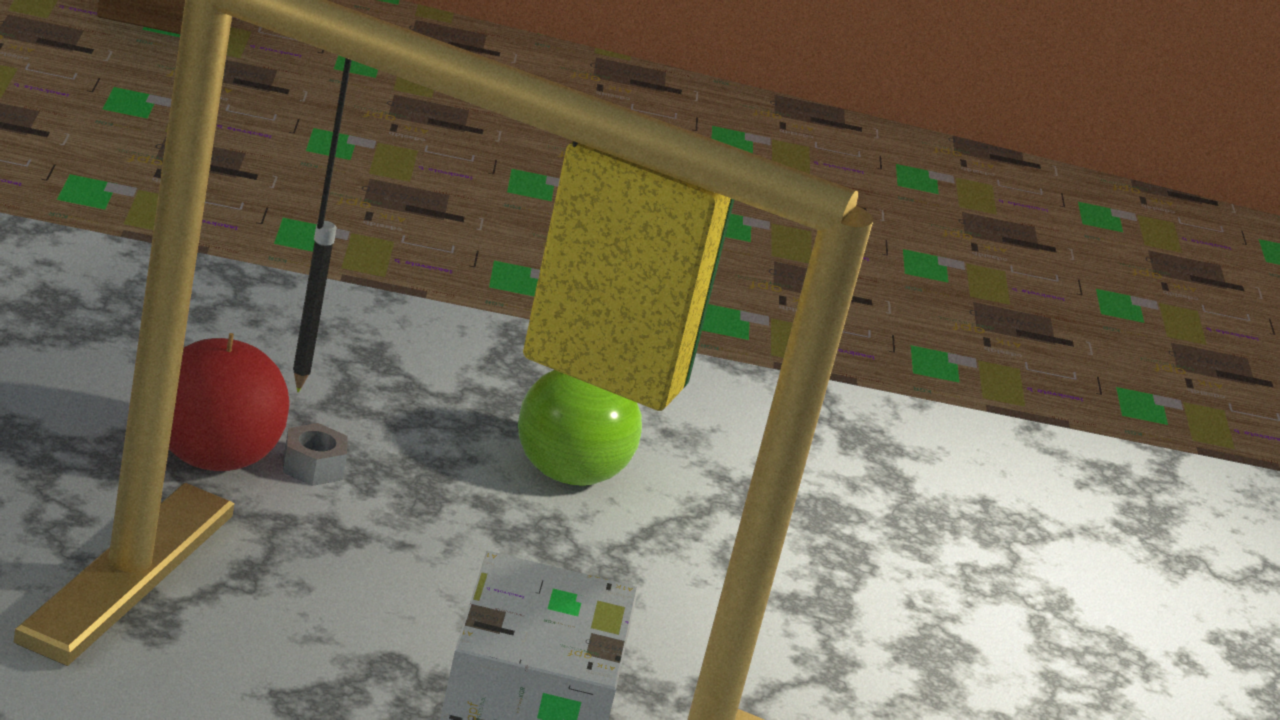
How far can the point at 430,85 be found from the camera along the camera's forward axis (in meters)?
1.234

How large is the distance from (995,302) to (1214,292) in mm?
348

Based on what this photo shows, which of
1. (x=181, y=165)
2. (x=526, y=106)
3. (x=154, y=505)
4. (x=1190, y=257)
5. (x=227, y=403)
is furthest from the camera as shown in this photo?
(x=1190, y=257)

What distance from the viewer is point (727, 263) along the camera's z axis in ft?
11.717

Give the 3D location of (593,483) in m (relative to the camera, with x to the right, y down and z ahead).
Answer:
(-0.026, 0.068, 1.572)

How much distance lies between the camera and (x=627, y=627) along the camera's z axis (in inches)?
45.25

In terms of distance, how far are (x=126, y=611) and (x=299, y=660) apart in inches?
3.45

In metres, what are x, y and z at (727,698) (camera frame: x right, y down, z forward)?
(0.040, 0.154, 1.306)

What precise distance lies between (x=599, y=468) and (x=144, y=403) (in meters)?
0.292

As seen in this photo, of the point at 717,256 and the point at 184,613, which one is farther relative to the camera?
the point at 184,613

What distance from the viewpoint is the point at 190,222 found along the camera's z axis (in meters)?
1.314

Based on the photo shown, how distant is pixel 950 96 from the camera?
4031mm

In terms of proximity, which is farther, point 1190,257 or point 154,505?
point 1190,257

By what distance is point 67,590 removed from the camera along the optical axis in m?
1.384

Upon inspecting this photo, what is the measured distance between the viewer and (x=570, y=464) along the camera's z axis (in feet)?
5.091

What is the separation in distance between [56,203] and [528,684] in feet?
7.693

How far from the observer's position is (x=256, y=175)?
351.6 cm
